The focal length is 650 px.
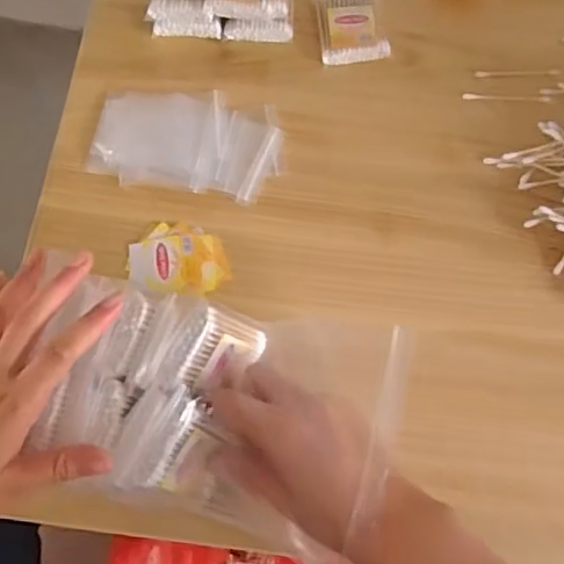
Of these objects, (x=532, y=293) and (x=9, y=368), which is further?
(x=532, y=293)

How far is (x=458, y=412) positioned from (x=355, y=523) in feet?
0.51

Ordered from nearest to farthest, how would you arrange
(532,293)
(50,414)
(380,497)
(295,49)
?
(380,497)
(50,414)
(532,293)
(295,49)

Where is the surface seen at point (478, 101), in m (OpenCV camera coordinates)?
(0.165, -0.152, 0.539)

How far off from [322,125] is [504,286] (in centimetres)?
19.0

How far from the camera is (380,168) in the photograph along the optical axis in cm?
51.9

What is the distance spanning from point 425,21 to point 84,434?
1.435 feet

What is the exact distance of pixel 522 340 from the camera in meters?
0.49

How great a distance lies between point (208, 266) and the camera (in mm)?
489

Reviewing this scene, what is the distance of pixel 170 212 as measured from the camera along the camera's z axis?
1.649 feet

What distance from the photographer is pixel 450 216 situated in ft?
1.70

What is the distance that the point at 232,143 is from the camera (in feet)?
1.69

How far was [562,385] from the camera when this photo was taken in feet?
1.57

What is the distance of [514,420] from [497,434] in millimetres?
16

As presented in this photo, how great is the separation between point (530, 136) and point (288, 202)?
0.670 feet

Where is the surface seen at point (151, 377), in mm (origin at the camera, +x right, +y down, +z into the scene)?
(-79, 57, 396)

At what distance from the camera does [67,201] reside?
1.627 ft

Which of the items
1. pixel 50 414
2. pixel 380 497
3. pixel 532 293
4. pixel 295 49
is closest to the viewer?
pixel 380 497

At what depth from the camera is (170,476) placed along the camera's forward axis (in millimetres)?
389

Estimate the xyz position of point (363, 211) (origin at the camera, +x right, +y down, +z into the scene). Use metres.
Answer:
(0.064, -0.056, 0.512)

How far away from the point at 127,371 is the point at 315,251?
17.5 cm

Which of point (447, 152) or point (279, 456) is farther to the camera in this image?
point (447, 152)

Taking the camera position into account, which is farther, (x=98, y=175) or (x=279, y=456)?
(x=98, y=175)
